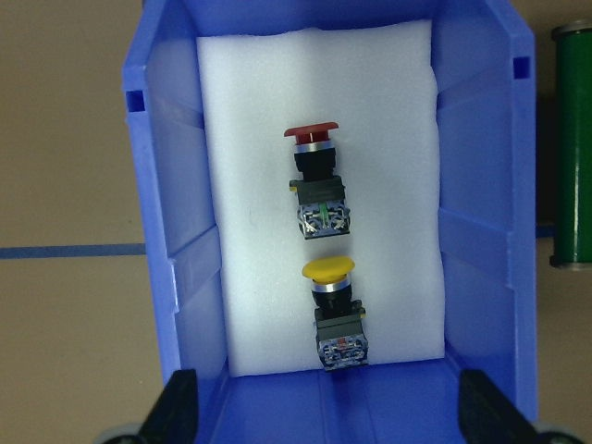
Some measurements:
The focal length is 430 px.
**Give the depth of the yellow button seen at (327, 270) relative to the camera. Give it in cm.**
roughly 30.1 cm

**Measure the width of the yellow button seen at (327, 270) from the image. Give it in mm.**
roughly 19 mm

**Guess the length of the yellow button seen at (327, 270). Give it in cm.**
roughly 3.7 cm

